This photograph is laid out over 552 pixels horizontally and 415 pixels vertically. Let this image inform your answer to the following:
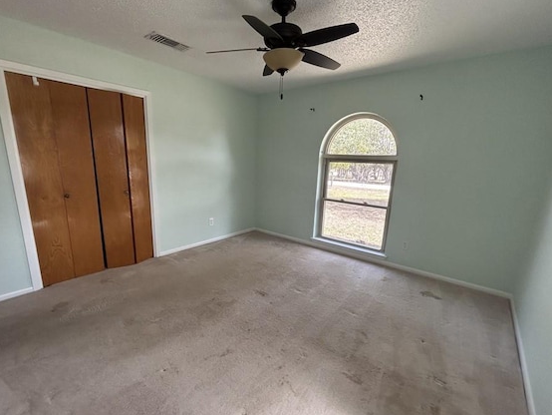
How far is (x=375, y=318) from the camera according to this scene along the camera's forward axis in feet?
7.82

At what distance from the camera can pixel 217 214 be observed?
4.43 m

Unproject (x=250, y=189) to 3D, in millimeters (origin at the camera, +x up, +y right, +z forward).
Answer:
(354, -512, 4991)

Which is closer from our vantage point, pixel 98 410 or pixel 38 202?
pixel 98 410

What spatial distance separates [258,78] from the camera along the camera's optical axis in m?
3.73

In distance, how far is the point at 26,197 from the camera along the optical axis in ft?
7.95

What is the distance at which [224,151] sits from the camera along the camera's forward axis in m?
4.34

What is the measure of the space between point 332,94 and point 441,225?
7.73ft

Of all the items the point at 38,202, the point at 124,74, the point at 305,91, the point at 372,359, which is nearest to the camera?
the point at 372,359

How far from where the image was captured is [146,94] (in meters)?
3.19

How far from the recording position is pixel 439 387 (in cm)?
165

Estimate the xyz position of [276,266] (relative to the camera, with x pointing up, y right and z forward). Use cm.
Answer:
(-82, 0, 346)

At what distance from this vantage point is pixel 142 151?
3.29 m

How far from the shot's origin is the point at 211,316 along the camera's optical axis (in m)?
2.28

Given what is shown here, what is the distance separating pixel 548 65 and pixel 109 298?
4.80 m

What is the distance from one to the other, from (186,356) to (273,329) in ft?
2.38

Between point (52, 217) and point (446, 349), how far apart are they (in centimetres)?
393

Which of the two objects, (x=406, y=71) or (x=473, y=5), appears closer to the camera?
(x=473, y=5)

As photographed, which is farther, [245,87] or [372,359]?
[245,87]

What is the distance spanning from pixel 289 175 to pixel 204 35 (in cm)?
250

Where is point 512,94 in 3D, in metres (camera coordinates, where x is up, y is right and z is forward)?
(1.13, 2.37, 2.69)

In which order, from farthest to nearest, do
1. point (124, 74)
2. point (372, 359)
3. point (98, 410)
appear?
point (124, 74) > point (372, 359) > point (98, 410)

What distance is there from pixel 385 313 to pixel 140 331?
2.23 m
